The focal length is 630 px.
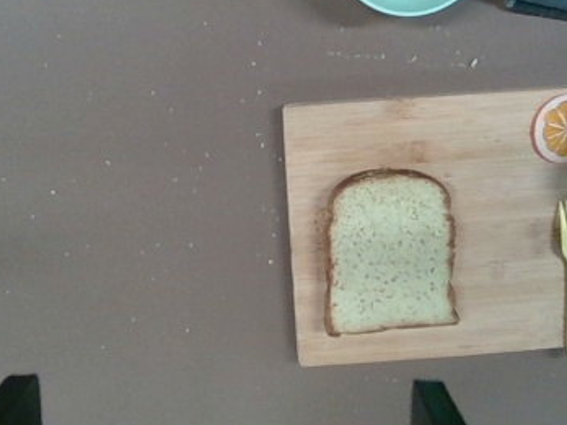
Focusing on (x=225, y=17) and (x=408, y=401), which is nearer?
(x=225, y=17)

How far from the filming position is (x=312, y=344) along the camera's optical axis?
0.58 m

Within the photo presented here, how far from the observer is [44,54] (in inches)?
19.65

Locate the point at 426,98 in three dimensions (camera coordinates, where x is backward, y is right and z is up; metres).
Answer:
(-0.510, 0.116, 0.093)

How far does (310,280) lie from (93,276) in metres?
0.19

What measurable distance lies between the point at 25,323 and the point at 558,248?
0.48m

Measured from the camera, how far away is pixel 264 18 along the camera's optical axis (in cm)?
49.7

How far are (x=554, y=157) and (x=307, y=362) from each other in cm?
27.9

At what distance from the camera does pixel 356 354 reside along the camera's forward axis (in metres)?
0.58

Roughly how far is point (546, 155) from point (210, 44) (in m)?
0.29

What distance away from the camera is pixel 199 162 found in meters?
0.53

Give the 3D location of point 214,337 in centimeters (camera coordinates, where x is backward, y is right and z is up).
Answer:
(-58.7, -6.4, -11.4)

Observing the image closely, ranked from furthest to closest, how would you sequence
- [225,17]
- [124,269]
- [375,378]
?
[375,378], [124,269], [225,17]

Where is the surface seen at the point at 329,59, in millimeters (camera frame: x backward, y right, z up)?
(-510, 38, 126)

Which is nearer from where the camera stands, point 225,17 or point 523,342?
point 225,17

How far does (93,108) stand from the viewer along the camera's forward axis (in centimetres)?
51.4

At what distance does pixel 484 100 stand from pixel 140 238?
313 millimetres

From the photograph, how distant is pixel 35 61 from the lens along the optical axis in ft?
1.64

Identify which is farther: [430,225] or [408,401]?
[408,401]

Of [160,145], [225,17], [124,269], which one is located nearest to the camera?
[225,17]

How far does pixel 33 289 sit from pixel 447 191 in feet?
1.22

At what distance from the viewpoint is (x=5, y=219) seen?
1.779ft

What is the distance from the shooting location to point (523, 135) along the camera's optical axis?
52.1cm
